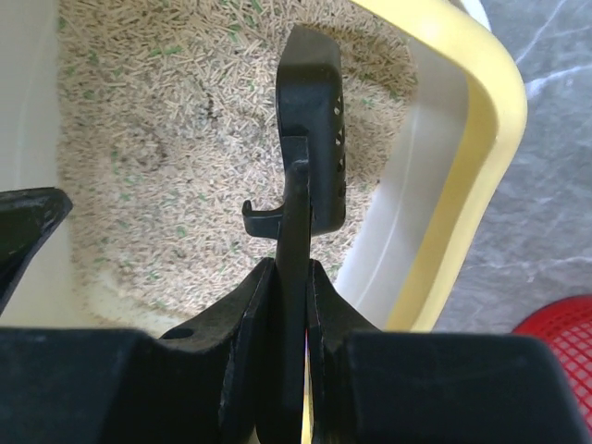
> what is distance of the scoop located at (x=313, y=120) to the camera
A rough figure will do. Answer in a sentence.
Looking through the camera, the scoop located at (x=313, y=120) is about 0.16 m away.
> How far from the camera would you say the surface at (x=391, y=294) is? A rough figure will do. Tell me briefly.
The scene depth at the surface at (x=391, y=294) is 0.26 m.
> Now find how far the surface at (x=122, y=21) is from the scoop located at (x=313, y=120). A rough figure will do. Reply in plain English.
Straight-line distance, the scoop located at (x=313, y=120) to the surface at (x=122, y=21): 0.14 m.
